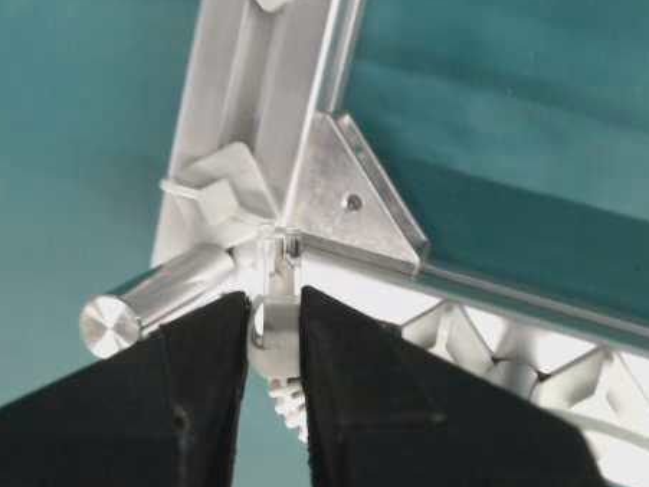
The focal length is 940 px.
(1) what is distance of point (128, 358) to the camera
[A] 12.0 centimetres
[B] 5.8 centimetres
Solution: [A] 12.0 centimetres
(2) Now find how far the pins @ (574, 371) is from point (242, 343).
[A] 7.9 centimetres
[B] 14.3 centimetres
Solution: [A] 7.9 centimetres
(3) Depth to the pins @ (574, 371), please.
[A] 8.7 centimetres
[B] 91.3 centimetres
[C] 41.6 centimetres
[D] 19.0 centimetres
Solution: [D] 19.0 centimetres
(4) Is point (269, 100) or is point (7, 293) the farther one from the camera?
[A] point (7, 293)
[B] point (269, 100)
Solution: [A] point (7, 293)
